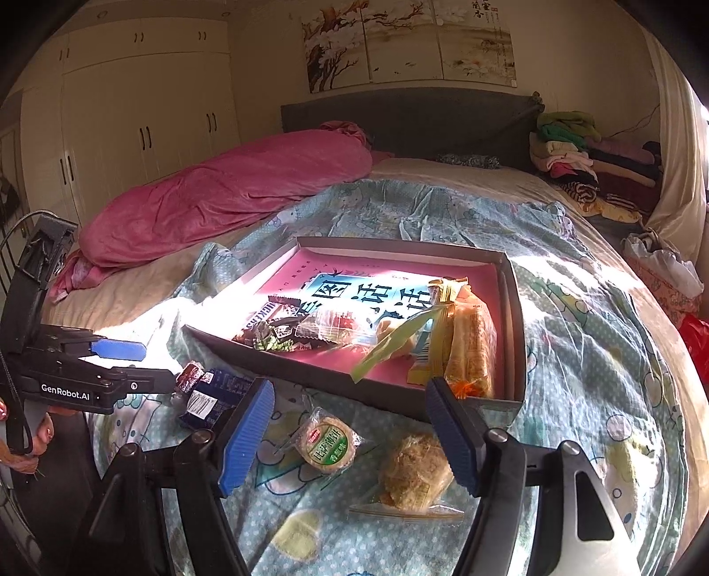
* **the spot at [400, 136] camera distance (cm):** 173
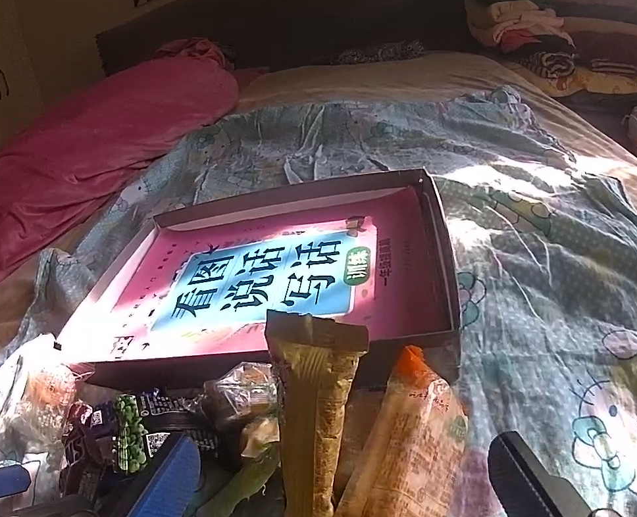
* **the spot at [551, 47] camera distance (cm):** 125
